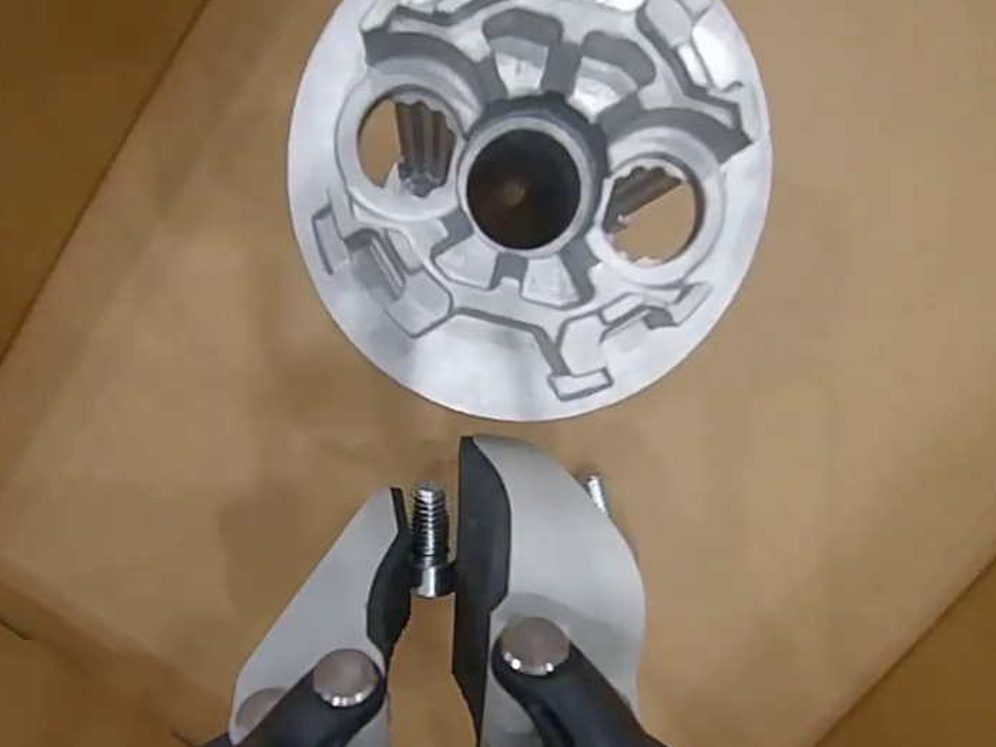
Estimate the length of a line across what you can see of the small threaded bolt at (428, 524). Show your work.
Actual span ~ 2.1 cm
Endpoints: (426, 480), (433, 599)
Span in the image = sqrt((433 - 426)**2 + (599 - 480)**2) = 119 px
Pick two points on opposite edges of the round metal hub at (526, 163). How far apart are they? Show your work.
Actual span ~ 5.8 cm
Endpoints: (289, 163), (770, 163)
Span in the image = 770 - 289 = 481 px
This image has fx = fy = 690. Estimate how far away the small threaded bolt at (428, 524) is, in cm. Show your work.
Depth = focal length * actual span / span in the image = 690 * 2.1 / 119 = 12.2 cm
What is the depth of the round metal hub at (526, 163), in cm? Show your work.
Depth = focal length * actual span / span in the image = 690 * 5.8 / 481 = 8.3 cm
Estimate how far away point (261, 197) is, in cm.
13.9
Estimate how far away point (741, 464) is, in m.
0.15
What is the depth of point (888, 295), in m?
0.14
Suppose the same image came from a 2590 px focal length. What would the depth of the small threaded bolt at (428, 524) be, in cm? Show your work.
Depth = focal length * actual span / span in the image = 2590 * 2.1 / 119 = 45.7 cm
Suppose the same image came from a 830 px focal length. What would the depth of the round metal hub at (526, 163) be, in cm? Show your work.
Depth = focal length * actual span / span in the image = 830 * 5.8 / 481 = 10.0 cm
